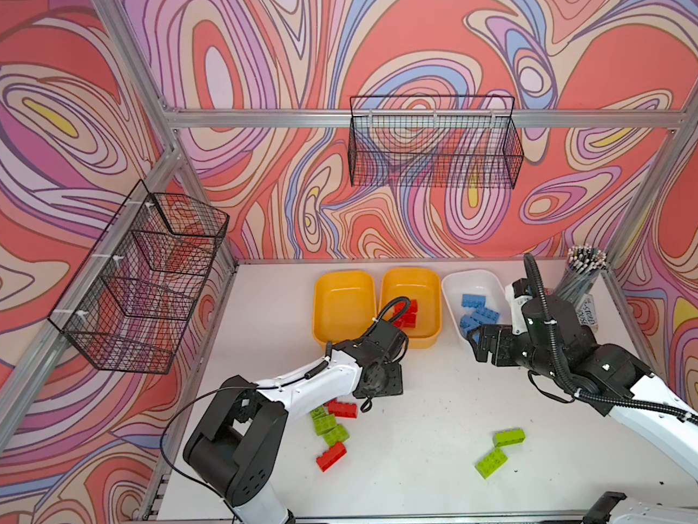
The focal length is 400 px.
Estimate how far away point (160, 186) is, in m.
0.860
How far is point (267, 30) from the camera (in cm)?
82.1
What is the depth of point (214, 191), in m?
1.082
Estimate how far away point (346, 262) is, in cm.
129.7
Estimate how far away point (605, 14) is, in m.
0.803
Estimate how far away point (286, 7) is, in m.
0.793
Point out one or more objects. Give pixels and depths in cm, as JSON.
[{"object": "blue lego", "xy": [468, 299], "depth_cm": 110.9}, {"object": "cup of pencils", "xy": [586, 262], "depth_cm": 96.6}, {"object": "green lego", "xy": [321, 425], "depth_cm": 88.2}, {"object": "green lego", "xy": [338, 434], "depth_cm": 86.6}, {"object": "green lego right small", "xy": [515, 435], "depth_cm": 86.9}, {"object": "red lego", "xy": [329, 458], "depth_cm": 82.5}]
